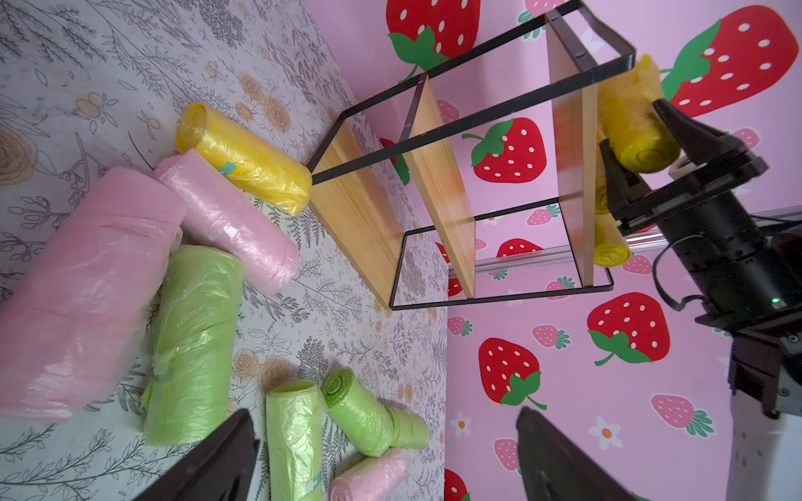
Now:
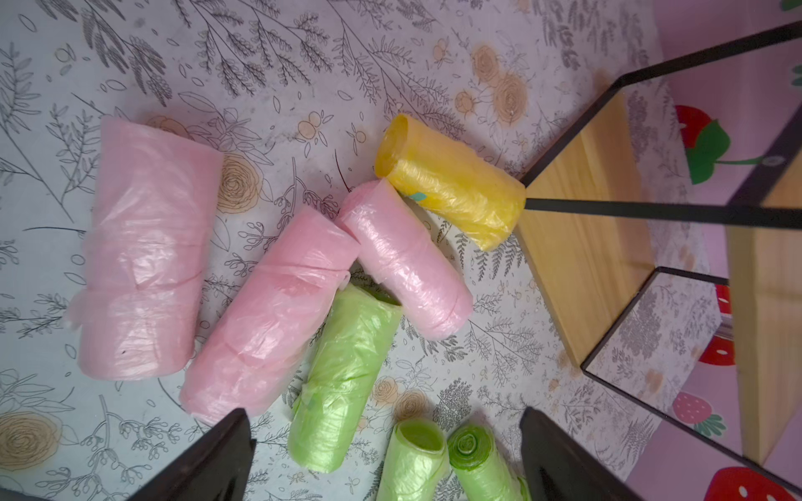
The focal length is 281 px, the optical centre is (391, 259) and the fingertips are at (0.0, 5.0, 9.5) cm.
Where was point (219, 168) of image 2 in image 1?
out of view
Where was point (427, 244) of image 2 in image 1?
[247, 203]
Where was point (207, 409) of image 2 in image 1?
[24, 393]
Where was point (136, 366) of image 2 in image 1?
out of view
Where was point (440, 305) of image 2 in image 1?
[274, 252]
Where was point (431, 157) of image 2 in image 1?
[232, 134]
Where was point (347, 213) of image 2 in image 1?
[163, 174]
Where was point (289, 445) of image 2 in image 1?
[150, 435]
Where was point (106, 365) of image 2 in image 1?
out of view
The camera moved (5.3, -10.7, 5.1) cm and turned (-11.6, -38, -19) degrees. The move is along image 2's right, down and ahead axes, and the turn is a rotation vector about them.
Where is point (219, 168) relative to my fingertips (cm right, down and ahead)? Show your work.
In image 1: out of view, so can't triangulate
Depth ≈ 17.1 cm
Right of the camera ≈ -10.5 cm
Down from the camera ≈ -5.2 cm
From the fingertips = (right, down, depth) − fingertips = (-10.5, -5.2, 17.1) − (0.0, 5.0, 9.5) = (-10.5, -10.2, 7.6) cm
Between the fingers? no
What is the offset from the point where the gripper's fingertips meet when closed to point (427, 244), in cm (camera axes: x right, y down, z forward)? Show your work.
In image 1: (247, 203)
Lens distortion: small
With the camera's turn undone = (247, 203) rotated by (11.6, 38, 19) degrees = (475, 133)
Disparity in y = 133 − 244 = -111 px
Pixels from centre = 133 − 259 = -126 px
Depth = (focal length × move down − pixels from centre × move ahead) ÷ disparity = (281 × (-10.7) − (-126) × 5.1) ÷ (-111) = (-3006.7 − (-642.6)) ÷ (-111) = -2364.1 ÷ (-111) = 21.3 cm
Right of the camera = (x − centre x) × depth ÷ focal length = (427 − 391) × 21.3 ÷ 281 = 2.7 cm
Down from the camera = (y − centre y) × depth ÷ focal length = (244 − 259) × 21.3 ÷ 281 = -1.1 cm
From the fingertips = (right, down, depth) − fingertips = (2.7, -1.1, 21.3) − (0.0, 5.0, 9.5) = (2.7, -6.1, 11.8) cm
Between the fingers? no
